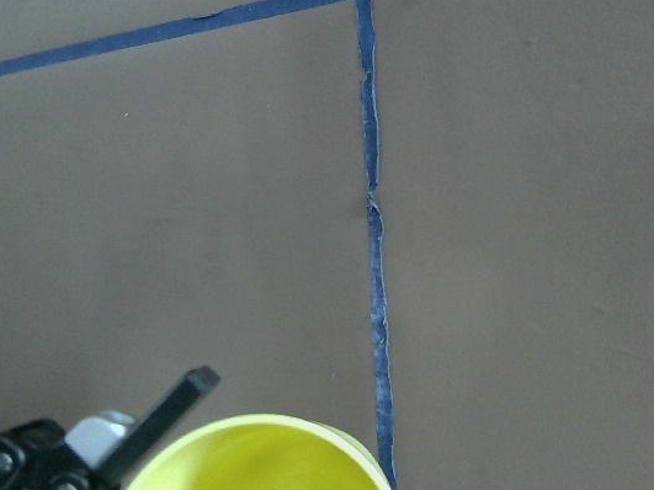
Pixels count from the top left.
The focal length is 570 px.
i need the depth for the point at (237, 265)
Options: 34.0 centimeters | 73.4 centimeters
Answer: 34.0 centimeters
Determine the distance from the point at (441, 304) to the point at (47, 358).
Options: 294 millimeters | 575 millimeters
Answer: 294 millimeters
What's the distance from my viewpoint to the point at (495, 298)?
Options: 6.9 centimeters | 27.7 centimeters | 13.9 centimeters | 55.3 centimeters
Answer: 27.7 centimeters
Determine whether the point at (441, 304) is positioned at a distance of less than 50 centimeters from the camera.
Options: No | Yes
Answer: Yes
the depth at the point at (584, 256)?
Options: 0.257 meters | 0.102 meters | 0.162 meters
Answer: 0.257 meters
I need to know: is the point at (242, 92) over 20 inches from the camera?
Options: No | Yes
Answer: No
